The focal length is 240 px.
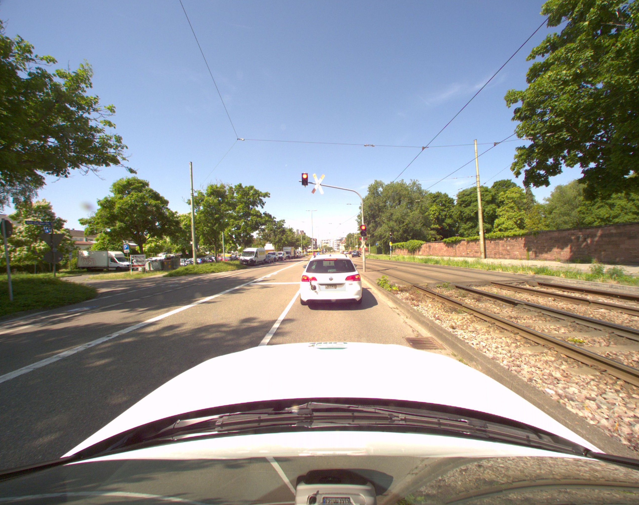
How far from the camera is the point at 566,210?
59.3m

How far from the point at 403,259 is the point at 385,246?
99.0 ft

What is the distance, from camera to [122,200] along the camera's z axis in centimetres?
2434

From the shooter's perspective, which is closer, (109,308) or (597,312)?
(597,312)

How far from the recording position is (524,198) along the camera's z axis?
221 ft

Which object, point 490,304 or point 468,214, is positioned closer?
point 490,304

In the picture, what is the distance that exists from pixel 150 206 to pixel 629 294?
1202 inches

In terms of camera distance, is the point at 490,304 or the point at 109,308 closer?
the point at 490,304

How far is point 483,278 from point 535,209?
74.7 meters

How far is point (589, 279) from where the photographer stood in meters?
8.03

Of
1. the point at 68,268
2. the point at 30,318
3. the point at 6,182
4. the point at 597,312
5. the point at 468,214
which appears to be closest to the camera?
the point at 597,312

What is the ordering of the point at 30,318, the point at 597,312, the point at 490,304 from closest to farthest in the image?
the point at 597,312
the point at 490,304
the point at 30,318

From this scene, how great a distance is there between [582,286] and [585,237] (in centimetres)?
849

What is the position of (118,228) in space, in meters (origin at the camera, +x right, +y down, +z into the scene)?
(-18.42, -2.17, 22.57)

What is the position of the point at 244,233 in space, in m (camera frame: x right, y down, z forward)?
(-11.01, -2.82, 36.02)

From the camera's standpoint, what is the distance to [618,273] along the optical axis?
30.1 ft

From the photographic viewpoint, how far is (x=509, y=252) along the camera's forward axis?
1898 centimetres

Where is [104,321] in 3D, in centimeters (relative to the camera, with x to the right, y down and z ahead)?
(-530, 168, 608)

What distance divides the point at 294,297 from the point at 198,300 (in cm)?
317

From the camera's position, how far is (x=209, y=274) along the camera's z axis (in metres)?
20.7

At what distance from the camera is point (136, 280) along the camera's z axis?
19.7m

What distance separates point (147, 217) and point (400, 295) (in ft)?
80.5

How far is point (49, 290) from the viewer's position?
31.2 feet
